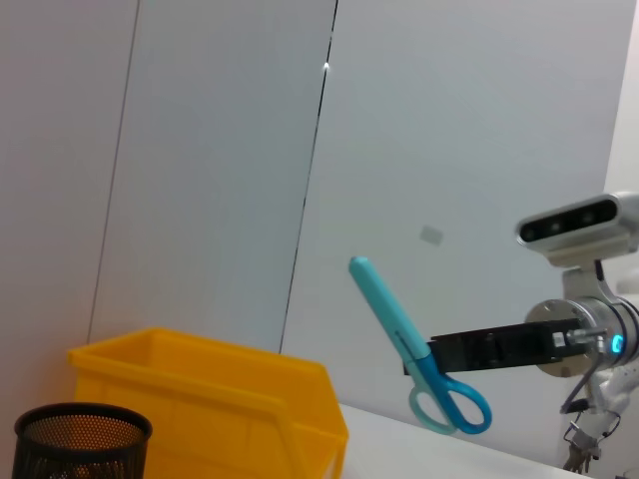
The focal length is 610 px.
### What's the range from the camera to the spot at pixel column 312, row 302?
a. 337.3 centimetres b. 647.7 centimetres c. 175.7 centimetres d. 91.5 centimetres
d

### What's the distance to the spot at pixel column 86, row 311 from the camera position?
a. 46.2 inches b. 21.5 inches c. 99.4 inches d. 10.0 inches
b

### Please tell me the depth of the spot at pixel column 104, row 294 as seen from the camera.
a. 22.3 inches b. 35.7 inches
a

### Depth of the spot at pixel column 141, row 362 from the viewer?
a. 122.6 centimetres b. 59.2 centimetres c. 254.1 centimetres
b

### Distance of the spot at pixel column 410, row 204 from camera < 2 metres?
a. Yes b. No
a

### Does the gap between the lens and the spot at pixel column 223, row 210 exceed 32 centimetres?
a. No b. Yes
b

